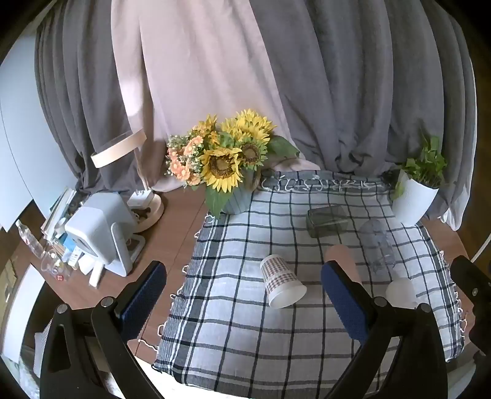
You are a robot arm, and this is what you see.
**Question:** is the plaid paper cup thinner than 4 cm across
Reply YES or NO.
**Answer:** NO.

